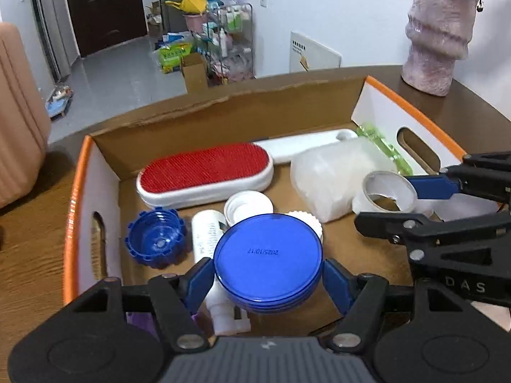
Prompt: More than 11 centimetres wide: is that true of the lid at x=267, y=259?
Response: No.

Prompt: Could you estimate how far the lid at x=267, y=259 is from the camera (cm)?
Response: 14.1

